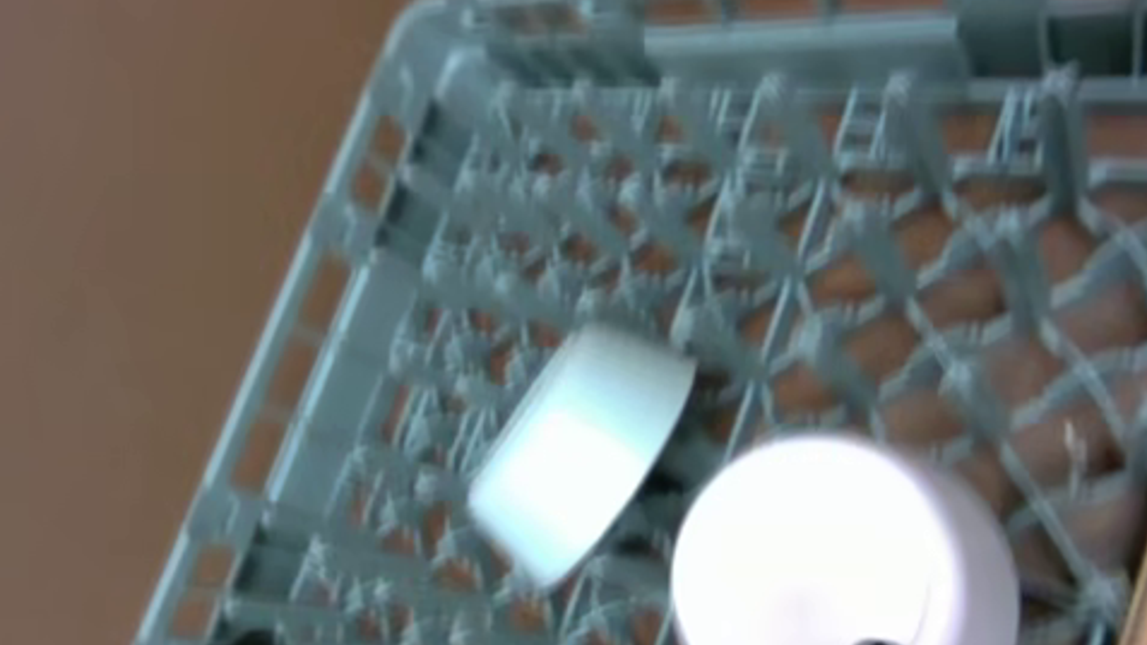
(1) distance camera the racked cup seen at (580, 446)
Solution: Its depth is about 0.305 metres.
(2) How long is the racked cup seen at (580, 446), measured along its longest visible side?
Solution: around 0.106 metres
